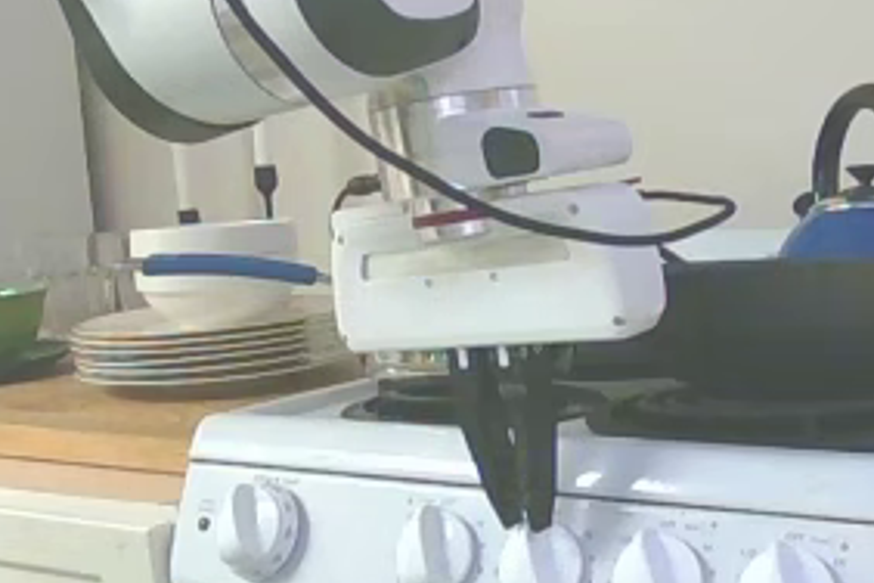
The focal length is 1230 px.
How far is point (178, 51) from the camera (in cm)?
53.4
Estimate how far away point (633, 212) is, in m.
0.578
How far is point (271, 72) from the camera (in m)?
0.524
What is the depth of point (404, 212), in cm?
63.7
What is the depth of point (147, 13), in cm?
53.6
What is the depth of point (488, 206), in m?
0.603
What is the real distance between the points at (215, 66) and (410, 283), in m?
0.160
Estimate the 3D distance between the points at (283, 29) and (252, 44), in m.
0.020
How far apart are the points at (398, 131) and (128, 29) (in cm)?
12.8
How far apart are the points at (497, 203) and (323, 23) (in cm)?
12.6
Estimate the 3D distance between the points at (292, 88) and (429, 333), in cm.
16.0
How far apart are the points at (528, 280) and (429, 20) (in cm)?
13.6
